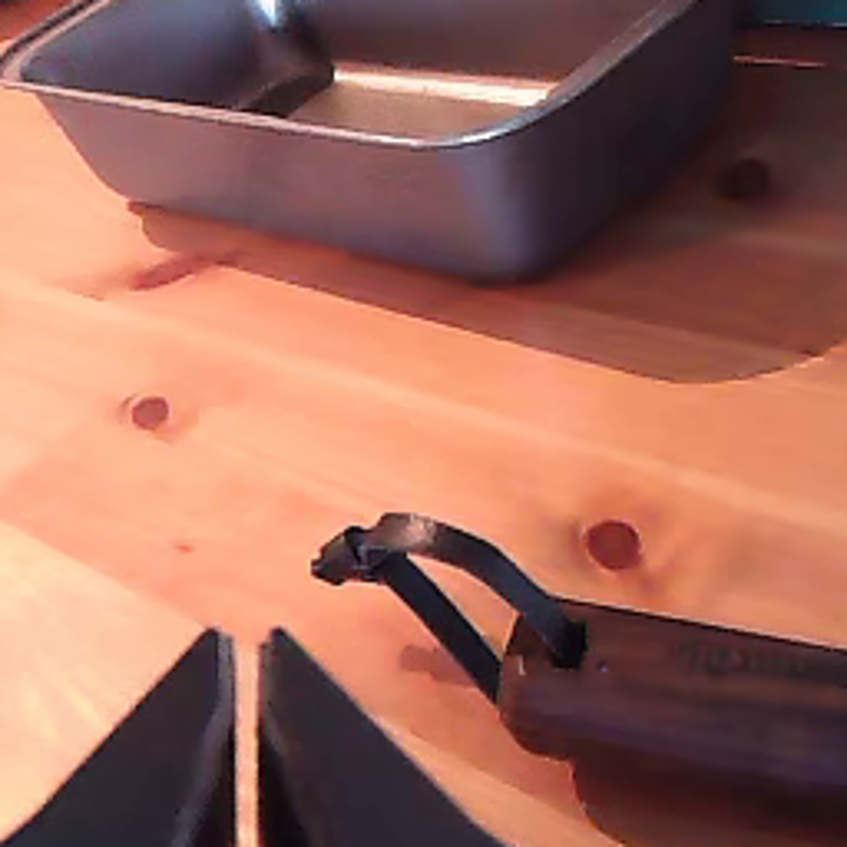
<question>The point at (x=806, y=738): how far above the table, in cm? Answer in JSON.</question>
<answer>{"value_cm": 2.4}</answer>
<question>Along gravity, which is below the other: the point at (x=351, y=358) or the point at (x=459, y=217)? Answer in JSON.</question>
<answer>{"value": "point at (x=351, y=358)"}</answer>
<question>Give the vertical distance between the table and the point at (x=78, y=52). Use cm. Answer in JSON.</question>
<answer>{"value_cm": 5.7}</answer>
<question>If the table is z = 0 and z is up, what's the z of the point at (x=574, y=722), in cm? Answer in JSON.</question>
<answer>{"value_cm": 2.3}</answer>
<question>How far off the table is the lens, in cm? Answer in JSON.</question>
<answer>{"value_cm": 24.2}</answer>
